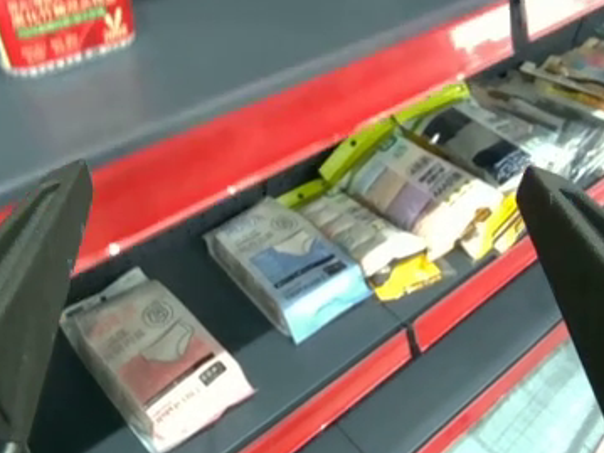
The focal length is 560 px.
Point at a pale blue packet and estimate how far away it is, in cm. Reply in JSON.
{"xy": [295, 273], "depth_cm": 70.2}
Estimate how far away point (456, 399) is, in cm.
104.8
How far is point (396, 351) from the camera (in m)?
0.70
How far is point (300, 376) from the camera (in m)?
0.66
